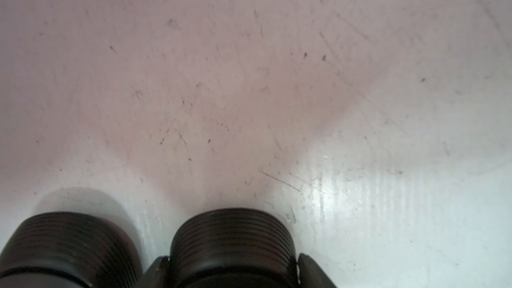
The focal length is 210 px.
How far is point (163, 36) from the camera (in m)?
0.09
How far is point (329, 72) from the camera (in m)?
0.09
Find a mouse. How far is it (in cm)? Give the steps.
Pixel: (232, 285)
Edge pixels: (169, 276), (297, 276)
Size in the image = 297 - 169 = 128 px
Real size ~ 5.0 cm
Distance = focal length * real size / size in the image = 210 * 5.0 / 128 = 8.2 cm
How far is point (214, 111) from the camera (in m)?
0.10
